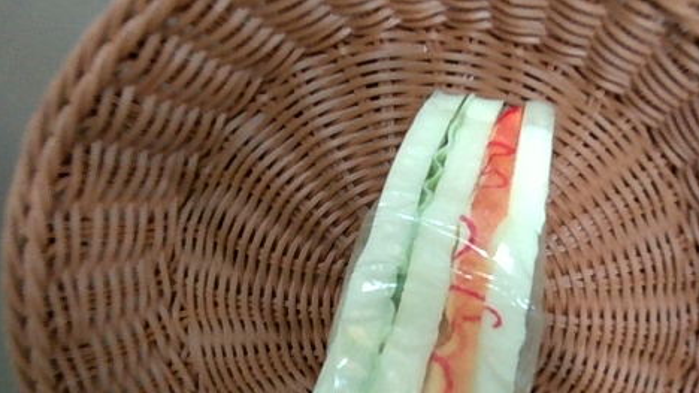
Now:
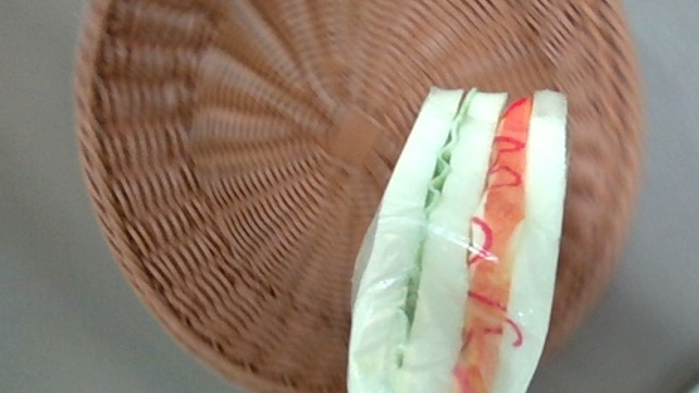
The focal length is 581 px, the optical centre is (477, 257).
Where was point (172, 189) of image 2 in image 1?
[136, 290]
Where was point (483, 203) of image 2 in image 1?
moved
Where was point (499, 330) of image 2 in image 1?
moved
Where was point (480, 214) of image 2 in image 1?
moved
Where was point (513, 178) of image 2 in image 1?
moved
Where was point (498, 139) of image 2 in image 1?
moved
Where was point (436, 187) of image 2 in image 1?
moved
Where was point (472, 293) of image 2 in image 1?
moved
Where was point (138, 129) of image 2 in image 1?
[111, 204]
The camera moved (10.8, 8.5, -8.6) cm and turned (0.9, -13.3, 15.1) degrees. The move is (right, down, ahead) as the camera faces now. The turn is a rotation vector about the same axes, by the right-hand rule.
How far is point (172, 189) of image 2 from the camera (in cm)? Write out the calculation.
In image 1: (136, 290)
Lens distortion: small
Corrected for the turn = (136, 290) rotated by (-0.9, 13.3, -15.1) degrees = (315, 358)
Parallax in y = 358 − 189 = 169 px
Pixels from centre = 358 − 257 = 101 px
Depth = (focal length × move down − pixels from centre × move ahead) ÷ parallax = (581 × 8.5 − 101 × (-8.6)) ÷ 169 = (4938.5 − (-868.6)) ÷ 169 = 5807.1 ÷ 169 = 34.4 cm
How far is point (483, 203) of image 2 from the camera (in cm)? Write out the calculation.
In image 1: it moved, so can't triangulate
Depth ≈ 15.8 cm
